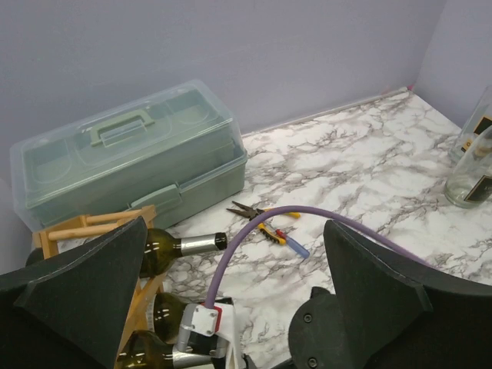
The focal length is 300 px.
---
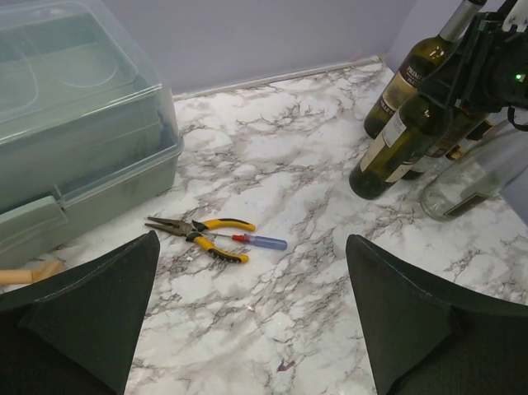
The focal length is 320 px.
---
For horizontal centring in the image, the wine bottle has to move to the left.
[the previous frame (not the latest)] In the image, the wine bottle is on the left.
